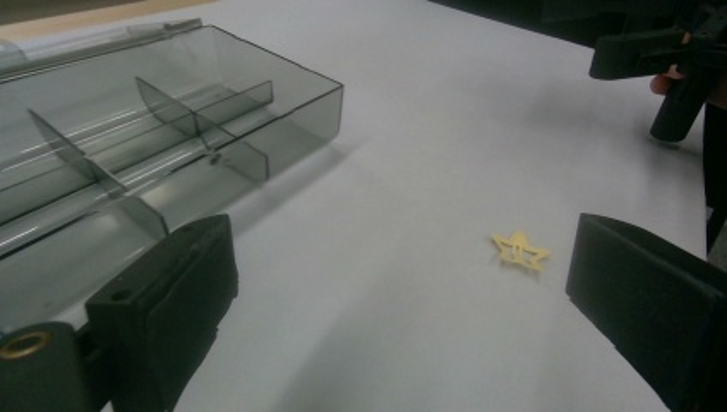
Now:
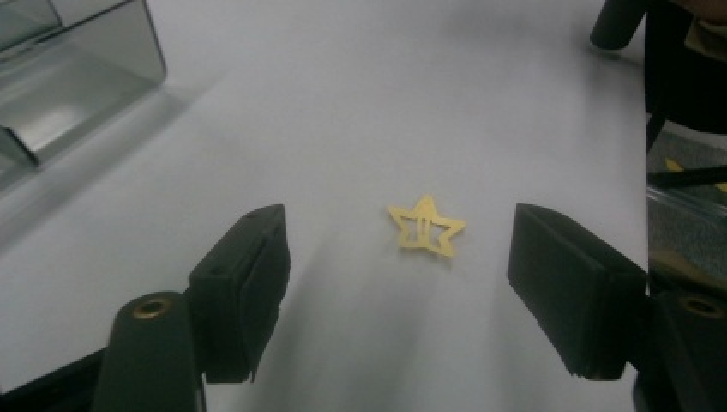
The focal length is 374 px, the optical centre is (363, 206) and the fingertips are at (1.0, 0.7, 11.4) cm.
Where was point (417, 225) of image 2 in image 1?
[512, 249]
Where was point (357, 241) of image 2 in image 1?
[469, 254]
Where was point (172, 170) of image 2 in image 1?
[340, 195]
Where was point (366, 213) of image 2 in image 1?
[474, 237]
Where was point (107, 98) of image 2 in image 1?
[298, 149]
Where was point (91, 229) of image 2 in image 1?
[294, 224]
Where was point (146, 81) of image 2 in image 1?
[321, 139]
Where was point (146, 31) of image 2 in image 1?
[336, 109]
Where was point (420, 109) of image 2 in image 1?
[512, 171]
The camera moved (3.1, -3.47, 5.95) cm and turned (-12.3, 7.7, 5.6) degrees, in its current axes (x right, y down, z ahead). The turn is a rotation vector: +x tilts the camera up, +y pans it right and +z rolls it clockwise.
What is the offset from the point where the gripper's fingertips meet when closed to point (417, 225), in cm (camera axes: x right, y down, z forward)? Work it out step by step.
In image 1: (512, 249)
Lens distortion: small
With the camera's turn undone = (512, 249) rotated by (12.3, -7.7, -5.6) degrees = (456, 157)
Disparity in y = 157 - 225 = -68 px
Pixels from centre = 157 - 206 = -49 px
Depth = (focal length · move down - pixels from centre · move ahead) / disparity = (374 · (-3.47) - (-49) · 5.95) / (-68) = (-1297.78 - (-291.55)) / (-68) = -1006.23 / (-68) = 14.8 cm
Right of the camera = (x - centre x) · depth / focal length = (417 - 363) · 14.8 / 374 = 2.1 cm
Down from the camera = (y - centre y) · depth / focal length = (225 - 206) · 14.8 / 374 = 0.8 cm
From the fingertips = (right, down, depth) - fingertips = (2.1, 0.8, 14.8) - (1.0, 0.7, 11.4) = (1.1, 0.1, 3.4) cm
Between the fingers? no
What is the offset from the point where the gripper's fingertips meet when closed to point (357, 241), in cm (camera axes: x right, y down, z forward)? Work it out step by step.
In image 1: (469, 254)
Lens distortion: small
With the camera's turn undone = (469, 254) rotated by (12.3, -7.7, -5.6) degrees = (416, 165)
Disparity in y = 165 - 241 = -76 px
Pixels from centre = 165 - 206 = -41 px
Depth = (focal length · move down - pixels from centre · move ahead) / disparity = (374 · (-3.47) - (-41) · 5.95) / (-76) = (-1297.78 - (-243.95)) / (-76) = -1053.83 / (-76) = 13.9 cm
Right of the camera = (x - centre x) · depth / focal length = (357 - 363) · 13.9 / 374 = -0.2 cm
Down from the camera = (y - centre y) · depth / focal length = (241 - 206) · 13.9 / 374 = 1.3 cm
From the fingertips = (right, down, depth) - fingertips = (-0.2, 1.3, 13.9) - (1.0, 0.7, 11.4) = (-1.2, 0.6, 2.5) cm
Between the fingers? no
